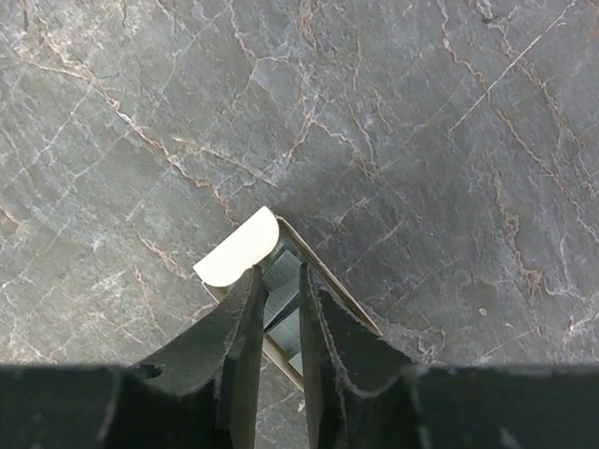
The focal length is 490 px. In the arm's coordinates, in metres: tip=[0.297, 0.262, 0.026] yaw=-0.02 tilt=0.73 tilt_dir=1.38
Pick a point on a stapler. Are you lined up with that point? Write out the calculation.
Stapler: at (238, 250)
Where the gripper would land if lowered straight down: (277, 271)
Gap right in the image ≈ -0.012 m
Gap up in the image ≈ 0.008 m
Image right, in the arm's axes = (cos(yaw), sin(yaw)) = (cos(-0.02), sin(-0.02)) = (1.000, -0.020)
Image up, in the arm's axes = (-sin(yaw), cos(yaw)) = (0.020, 1.000)
Move = gap right · image right + gap up · image up = -0.012 · (1.000, -0.020) + 0.008 · (0.020, 1.000) = (-0.012, 0.008) m
New position = tip + move = (0.297, 0.262) + (-0.012, 0.008) = (0.285, 0.270) m
Distance to move = √((-0.012)² + 0.008²) = 0.014 m
Lined up (within 0.02 m)? 0.014 < 0.02, so yes
